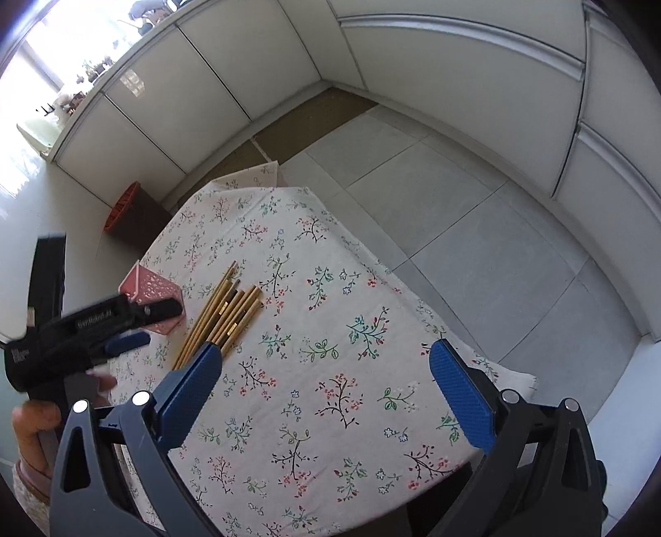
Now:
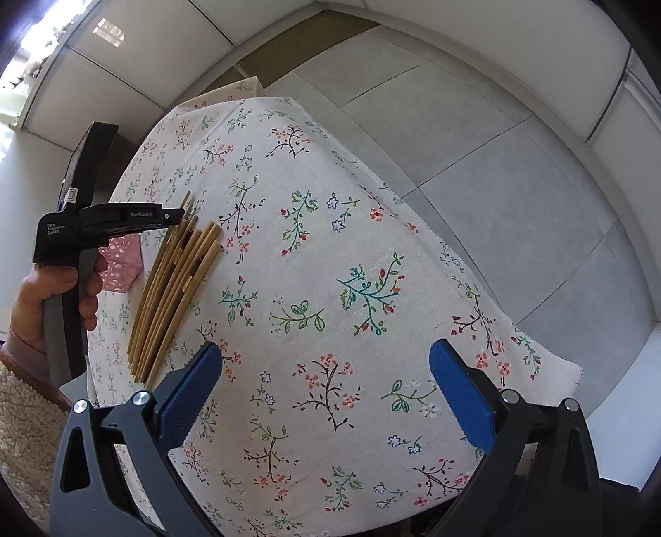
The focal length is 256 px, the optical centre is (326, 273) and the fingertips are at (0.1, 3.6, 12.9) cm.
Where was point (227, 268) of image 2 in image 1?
[266, 319]
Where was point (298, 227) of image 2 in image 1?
[320, 291]
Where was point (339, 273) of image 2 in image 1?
[347, 321]
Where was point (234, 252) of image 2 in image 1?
[272, 307]
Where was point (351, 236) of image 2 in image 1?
[355, 296]
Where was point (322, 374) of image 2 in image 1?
[336, 387]
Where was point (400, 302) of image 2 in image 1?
[387, 337]
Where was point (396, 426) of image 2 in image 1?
[388, 420]
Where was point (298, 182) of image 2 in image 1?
[319, 260]
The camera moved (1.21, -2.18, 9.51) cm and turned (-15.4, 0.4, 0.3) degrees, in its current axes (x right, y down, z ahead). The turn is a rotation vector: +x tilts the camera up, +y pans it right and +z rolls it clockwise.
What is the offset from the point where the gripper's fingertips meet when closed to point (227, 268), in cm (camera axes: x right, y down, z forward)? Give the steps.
In image 1: (266, 319)
Lens distortion: too large to triangulate
Estimated depth ≈ 21.6 cm
Right of the camera ≈ -8.8 cm
Down from the camera ≈ -0.4 cm
Offset = (right, down, depth) − fingertips = (-8.8, -0.4, 21.6) − (0.1, 3.6, 12.9) = (-8.9, -4.0, 8.7) cm
Between the fingers? no
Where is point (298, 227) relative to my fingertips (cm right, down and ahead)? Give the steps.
In image 1: (320, 291)
Lens distortion: small
Without the rotation = (320, 291) rotated by (15.4, -0.4, -0.3) degrees = (318, 222)
Shift in x = 318 − 298 = 20 px
Pixels from centre = 318 − 326 = -8 px
Depth = (focal length × move right − pixels from centre × move ahead) ÷ shift = (256 × 1.21 − (-8) × 9.51) ÷ 20 = (309.76 − (-76.08)) ÷ 20 = 385.84 ÷ 20 = 19.3 cm
Right of the camera = (x − centre x) × depth ÷ focal length = (298 − 326) × 19.3 ÷ 256 = -2.1 cm
Down from the camera = (y − centre y) × depth ÷ focal length = (227 − 273) × 19.3 ÷ 256 = -3.5 cm
Offset = (right, down, depth) − fingertips = (-2.1, -3.5, 19.3) − (0.1, 3.6, 12.9) = (-2.2, -7.1, 6.4) cm
Between the fingers? no
